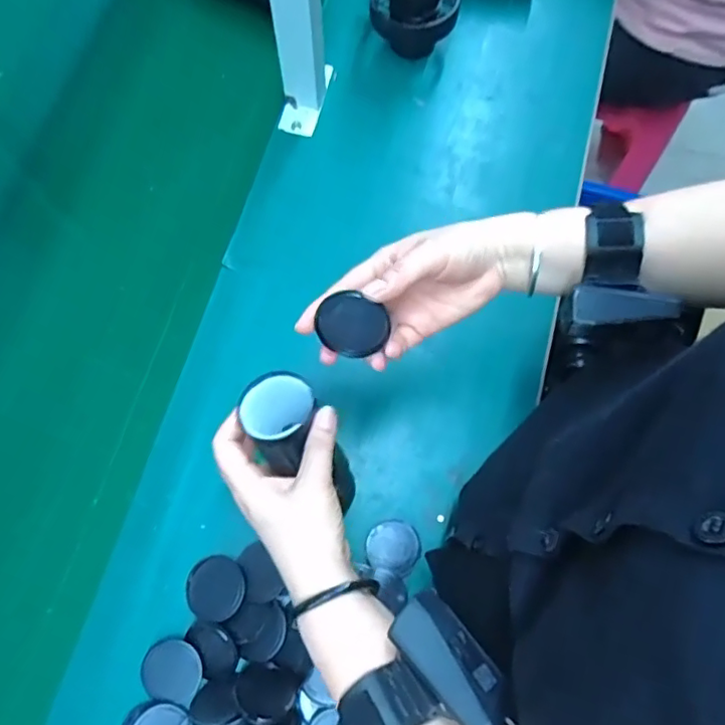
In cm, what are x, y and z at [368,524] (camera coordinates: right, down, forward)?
(0.6, 14.9, 52.6)

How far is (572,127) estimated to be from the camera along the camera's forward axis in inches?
27.33

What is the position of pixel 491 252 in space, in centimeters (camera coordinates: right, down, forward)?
(8.8, -7.4, 39.1)

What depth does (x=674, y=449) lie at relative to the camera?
0.203m

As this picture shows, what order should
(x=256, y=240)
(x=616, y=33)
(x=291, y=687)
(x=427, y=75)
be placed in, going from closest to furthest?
1. (x=291, y=687)
2. (x=256, y=240)
3. (x=427, y=75)
4. (x=616, y=33)

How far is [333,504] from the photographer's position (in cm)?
37.3

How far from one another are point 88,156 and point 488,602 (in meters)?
0.774

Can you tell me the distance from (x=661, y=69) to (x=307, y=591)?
102.9 cm

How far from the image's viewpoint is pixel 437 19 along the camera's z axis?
0.633m

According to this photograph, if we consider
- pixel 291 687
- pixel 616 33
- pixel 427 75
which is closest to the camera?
pixel 291 687

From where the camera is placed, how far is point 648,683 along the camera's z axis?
6.53 inches

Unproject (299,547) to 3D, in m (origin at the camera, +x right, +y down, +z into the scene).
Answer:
(-0.040, 0.117, 0.360)

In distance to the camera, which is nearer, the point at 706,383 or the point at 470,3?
the point at 706,383

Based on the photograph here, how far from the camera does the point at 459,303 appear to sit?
1.350ft

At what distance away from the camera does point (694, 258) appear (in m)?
0.370

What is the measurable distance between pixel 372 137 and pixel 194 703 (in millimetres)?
593

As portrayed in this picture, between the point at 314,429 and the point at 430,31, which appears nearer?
the point at 314,429

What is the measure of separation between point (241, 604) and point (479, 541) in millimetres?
232

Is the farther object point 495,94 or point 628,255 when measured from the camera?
point 495,94

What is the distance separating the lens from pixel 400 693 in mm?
304

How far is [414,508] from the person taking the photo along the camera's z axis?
0.533m

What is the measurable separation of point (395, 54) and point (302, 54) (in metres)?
0.149

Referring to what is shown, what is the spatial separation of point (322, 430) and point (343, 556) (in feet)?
0.272
